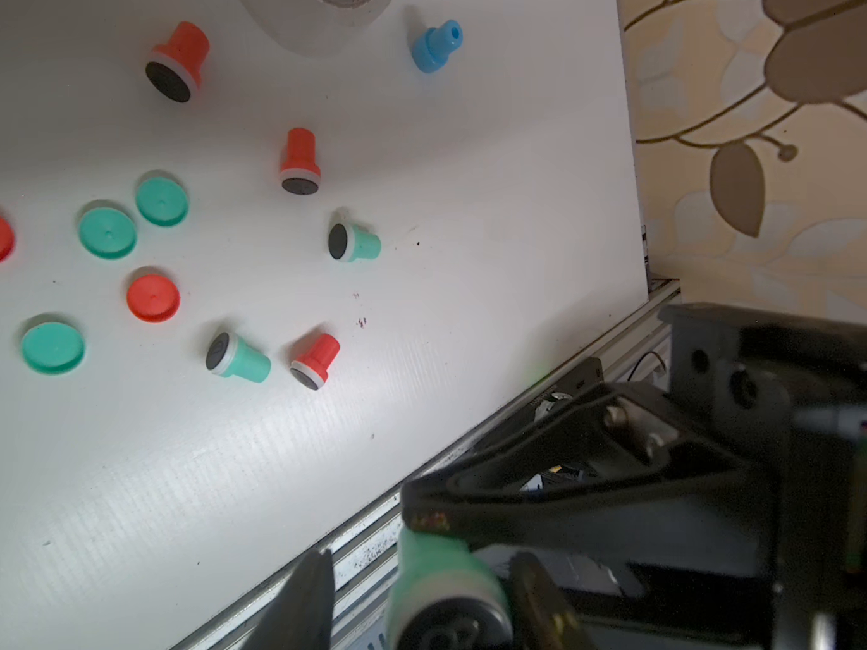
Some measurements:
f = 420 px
(1) Where does the green cap seen at 107,231 sit laterally compared with the fingertips?
Solution: Left 17.3 centimetres
(2) Gripper fingertips — closer to the green stamp seen at 439,585 or the blue stamp seen at 435,43?
Solution: The green stamp
(3) Is the target, the red cap seen at 154,296, left or right of where the fingers are?
Solution: Left
(4) in the cam frame, jaws up or down toward the green cap seen at 107,231
Solution: Up
(5) Compute the distance along the gripper's forward axis from the finger tips to the red cap seen at 154,296.
Solution: 17.1 centimetres
